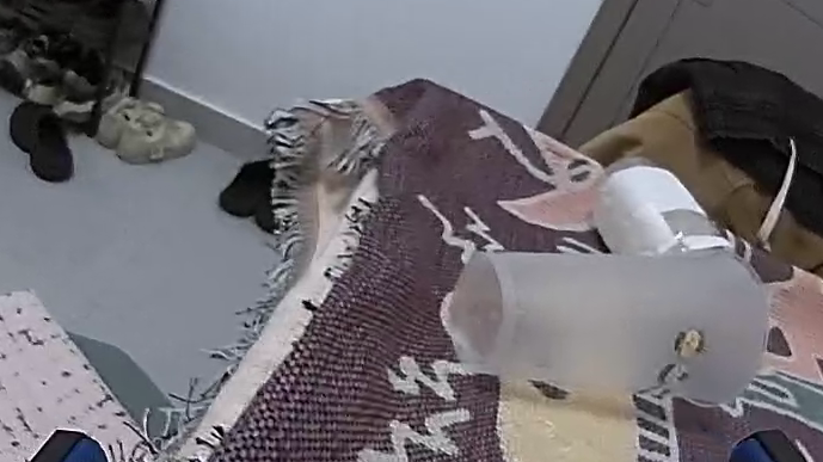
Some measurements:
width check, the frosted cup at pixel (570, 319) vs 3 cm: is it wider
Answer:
yes
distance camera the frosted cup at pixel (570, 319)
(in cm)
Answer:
32.8 cm
